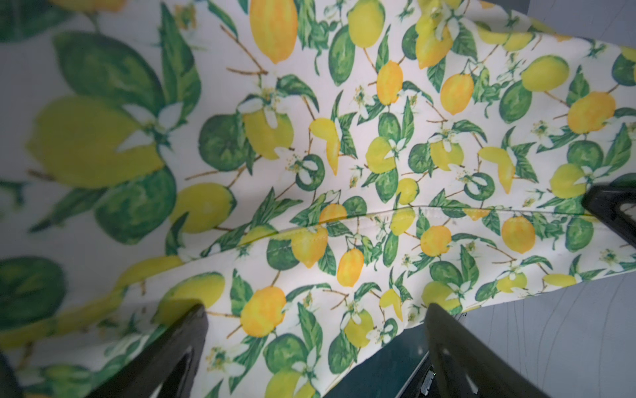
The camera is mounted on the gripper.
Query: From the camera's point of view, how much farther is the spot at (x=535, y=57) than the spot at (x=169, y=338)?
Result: 7.1 cm
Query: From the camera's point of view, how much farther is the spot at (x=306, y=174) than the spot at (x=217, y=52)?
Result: 3.3 cm
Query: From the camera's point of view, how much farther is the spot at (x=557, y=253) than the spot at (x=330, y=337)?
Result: 3.8 cm
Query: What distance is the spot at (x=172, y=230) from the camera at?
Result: 8.7 cm
